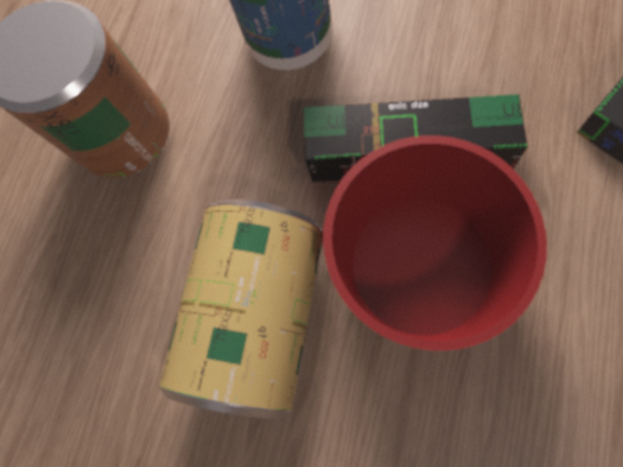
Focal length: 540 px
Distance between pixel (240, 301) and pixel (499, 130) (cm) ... 18.6
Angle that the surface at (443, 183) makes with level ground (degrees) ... 83
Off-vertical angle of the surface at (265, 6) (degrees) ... 0
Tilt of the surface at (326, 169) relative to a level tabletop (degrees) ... 90
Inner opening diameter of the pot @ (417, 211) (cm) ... 10.5
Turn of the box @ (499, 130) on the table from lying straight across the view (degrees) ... 1
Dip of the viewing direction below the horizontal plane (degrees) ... 74
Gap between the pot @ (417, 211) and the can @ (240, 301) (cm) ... 0.8
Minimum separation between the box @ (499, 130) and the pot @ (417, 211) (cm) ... 0.8
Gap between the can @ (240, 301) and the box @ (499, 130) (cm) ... 3.9
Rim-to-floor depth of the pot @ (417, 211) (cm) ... 7.5
